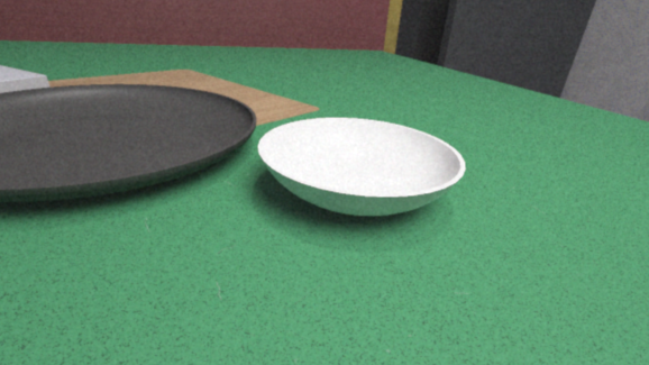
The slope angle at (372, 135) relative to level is 55°.
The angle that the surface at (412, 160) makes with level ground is 42°.
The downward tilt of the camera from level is 27°.
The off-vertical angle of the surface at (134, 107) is 71°.
